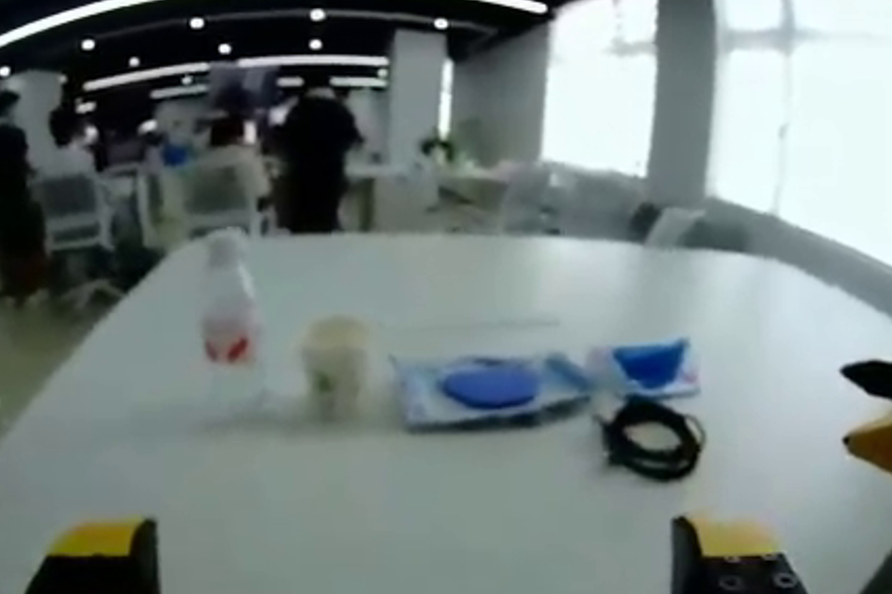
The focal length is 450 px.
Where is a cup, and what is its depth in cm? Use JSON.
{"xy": [332, 368], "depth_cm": 38.4}
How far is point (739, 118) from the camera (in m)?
1.968
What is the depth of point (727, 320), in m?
0.737
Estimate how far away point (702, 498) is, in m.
0.317
